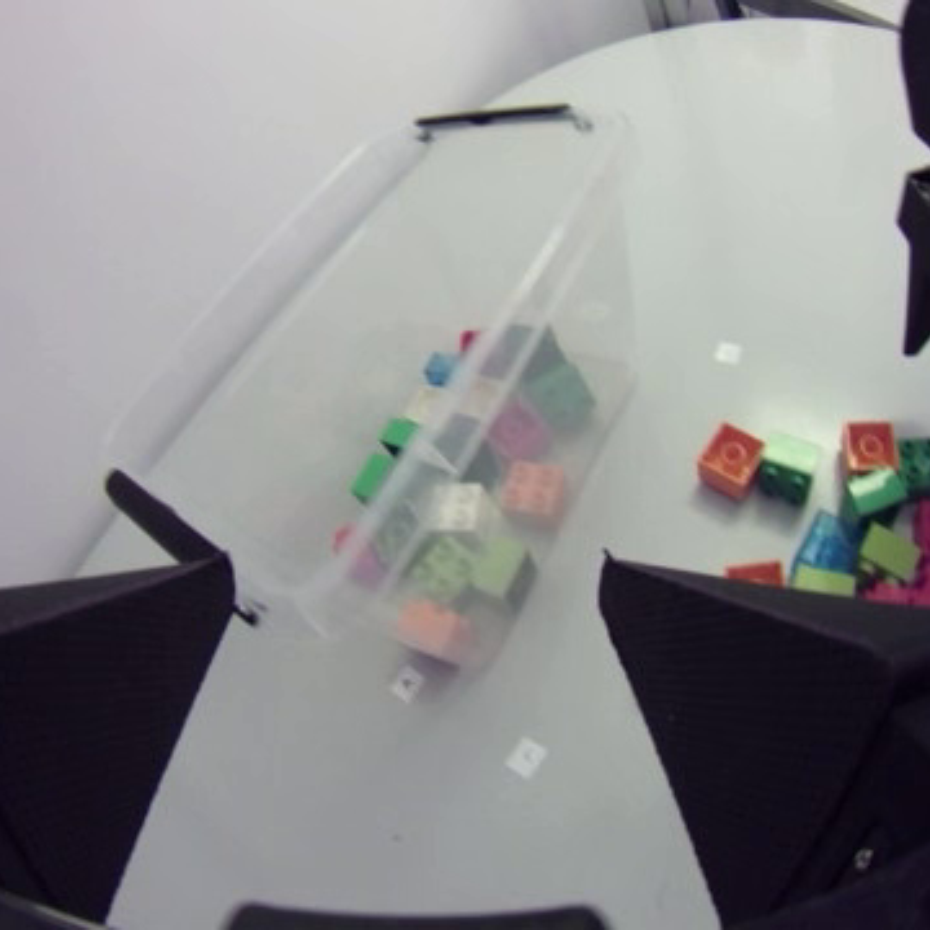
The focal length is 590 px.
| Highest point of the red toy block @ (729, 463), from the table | 2.3 cm |
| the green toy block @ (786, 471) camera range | 26.3 cm |
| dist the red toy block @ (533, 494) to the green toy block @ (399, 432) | 13.6 cm |
